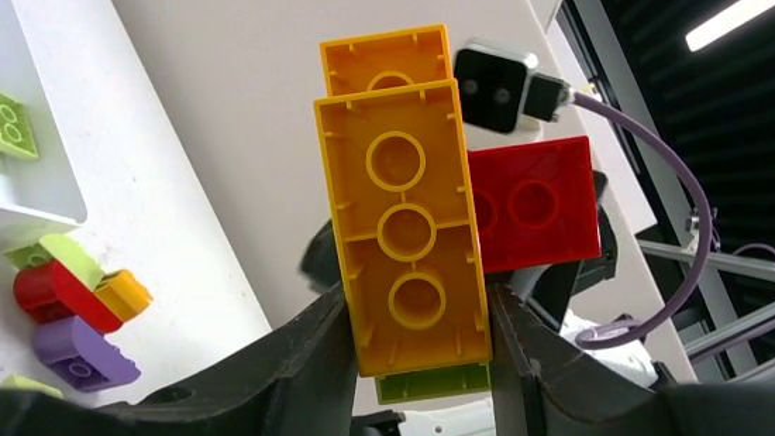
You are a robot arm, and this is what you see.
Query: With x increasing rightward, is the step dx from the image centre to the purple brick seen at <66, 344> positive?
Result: no
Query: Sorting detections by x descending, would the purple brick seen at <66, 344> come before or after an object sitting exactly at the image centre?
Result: after
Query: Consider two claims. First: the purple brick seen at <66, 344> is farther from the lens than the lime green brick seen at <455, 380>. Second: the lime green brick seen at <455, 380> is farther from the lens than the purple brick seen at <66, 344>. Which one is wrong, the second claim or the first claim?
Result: the second claim
